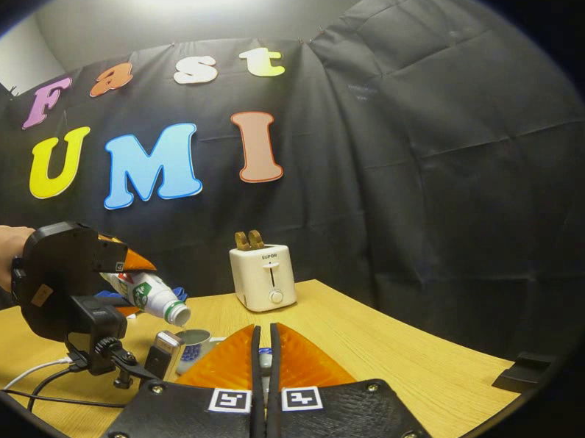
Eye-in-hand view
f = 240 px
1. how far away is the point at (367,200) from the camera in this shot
697 mm
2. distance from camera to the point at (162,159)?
691 mm
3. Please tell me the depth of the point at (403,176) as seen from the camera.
583 mm
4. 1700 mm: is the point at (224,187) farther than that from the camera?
no
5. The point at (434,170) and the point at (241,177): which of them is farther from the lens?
the point at (241,177)
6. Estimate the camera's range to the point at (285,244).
778 mm
